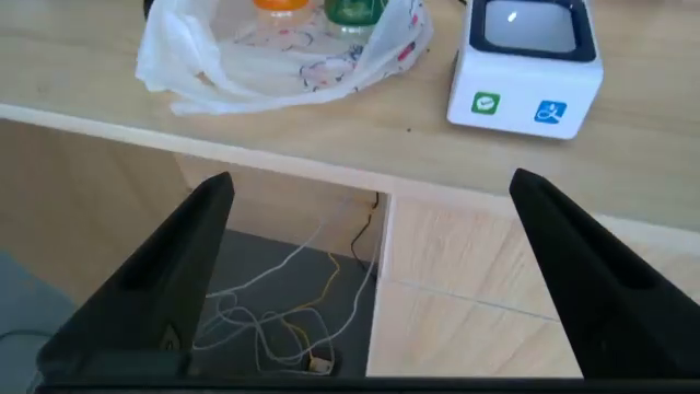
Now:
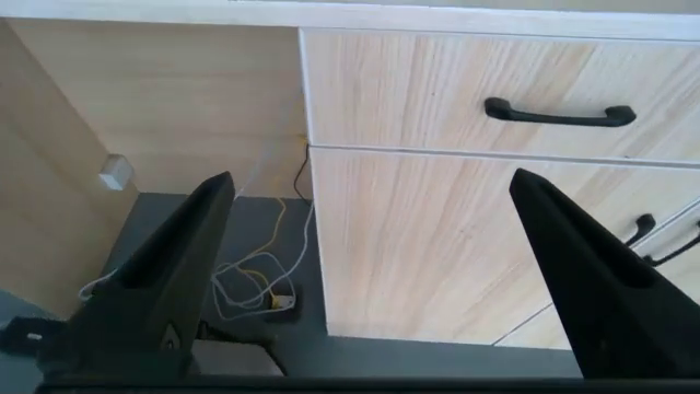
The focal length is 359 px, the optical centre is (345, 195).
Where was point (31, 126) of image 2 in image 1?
[135, 161]
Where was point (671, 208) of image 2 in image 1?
out of view
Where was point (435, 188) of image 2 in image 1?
[506, 335]
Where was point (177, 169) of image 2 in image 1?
[247, 211]
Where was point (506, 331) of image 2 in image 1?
out of view
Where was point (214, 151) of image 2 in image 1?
[284, 203]
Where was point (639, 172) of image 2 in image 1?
out of view
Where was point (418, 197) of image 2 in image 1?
[484, 336]
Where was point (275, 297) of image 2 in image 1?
[313, 358]
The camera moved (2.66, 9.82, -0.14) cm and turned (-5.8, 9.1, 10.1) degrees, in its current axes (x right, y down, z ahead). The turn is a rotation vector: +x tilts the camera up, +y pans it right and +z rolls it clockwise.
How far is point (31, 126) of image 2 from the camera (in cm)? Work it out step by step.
Match in image 1: (135, 161)
Lens distortion: small
Corrected for the turn = (135, 161) rotated by (5.8, -9.1, -10.1) degrees = (41, 166)
Shift in y = 166 − 126 = 40 px
Pixels from centre = 166 − 195 = -29 px
Depth = (focal length × move down − pixels from centre × move ahead) / shift = (359 × 9.82 − (-29) × (-0.14)) / 40 = (3525.38 − 4.06) / 40 = 3521.32 / 40 = 88.0 cm
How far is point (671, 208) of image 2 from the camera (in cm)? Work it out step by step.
Match in image 1: out of view, so can't triangulate
Estimated depth ≈ 49.4 cm
